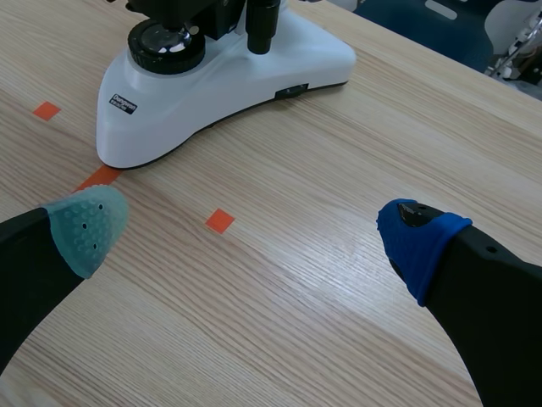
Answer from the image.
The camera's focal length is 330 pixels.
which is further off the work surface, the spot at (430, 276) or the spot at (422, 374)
the spot at (430, 276)

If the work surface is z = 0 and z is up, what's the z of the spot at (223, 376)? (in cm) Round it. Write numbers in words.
zero centimetres

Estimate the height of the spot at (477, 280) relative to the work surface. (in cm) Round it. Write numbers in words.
twenty-one centimetres

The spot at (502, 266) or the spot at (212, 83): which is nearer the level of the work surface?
the spot at (212, 83)

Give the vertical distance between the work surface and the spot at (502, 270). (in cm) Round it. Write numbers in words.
twenty-two centimetres

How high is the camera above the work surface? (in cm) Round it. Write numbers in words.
twenty-eight centimetres

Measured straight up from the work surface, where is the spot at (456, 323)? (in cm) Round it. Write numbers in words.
twenty centimetres

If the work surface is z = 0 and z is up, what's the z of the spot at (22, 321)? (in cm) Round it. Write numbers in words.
nineteen centimetres

